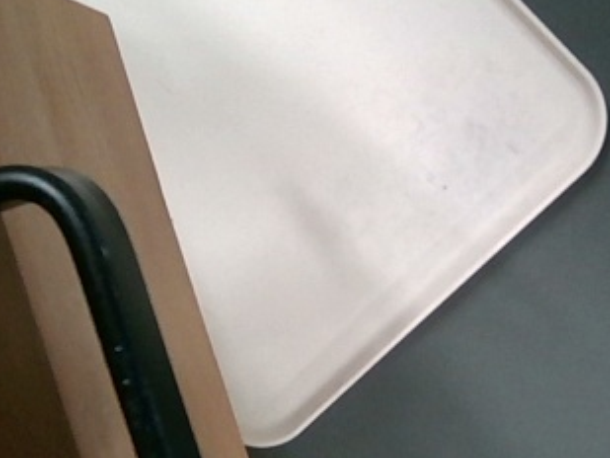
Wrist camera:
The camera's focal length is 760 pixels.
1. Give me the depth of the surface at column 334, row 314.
41.0 centimeters
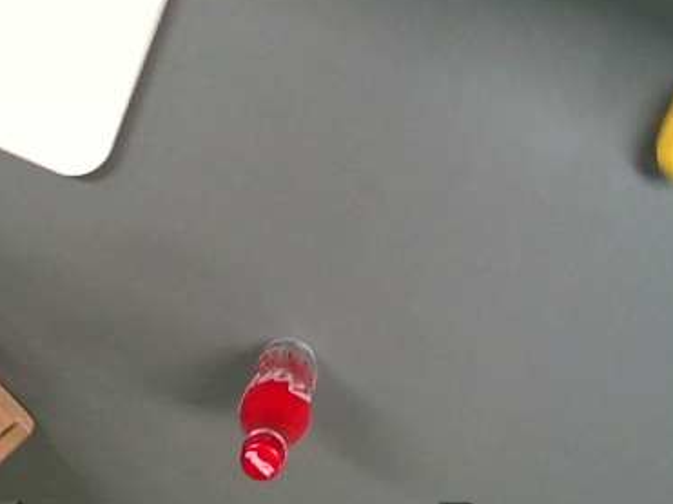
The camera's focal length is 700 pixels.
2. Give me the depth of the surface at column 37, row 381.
62.4 centimeters
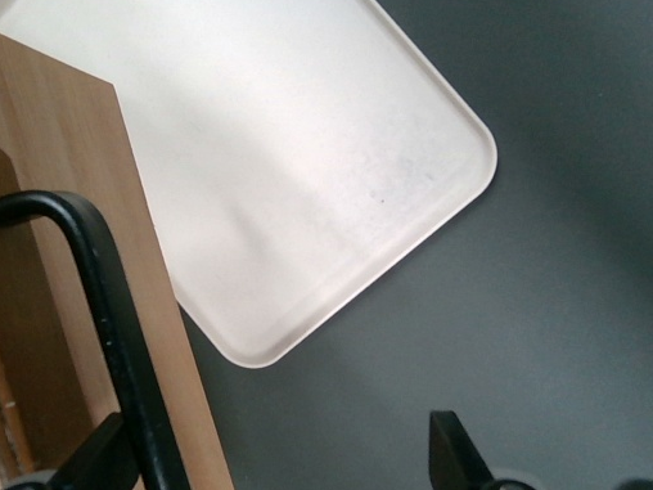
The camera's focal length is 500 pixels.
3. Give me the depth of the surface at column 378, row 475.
41.1 centimeters
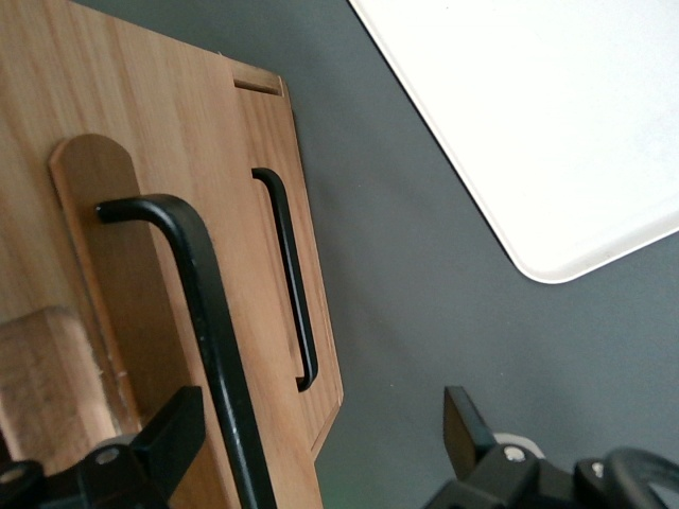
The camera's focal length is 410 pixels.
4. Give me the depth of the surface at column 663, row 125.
31.0 centimeters
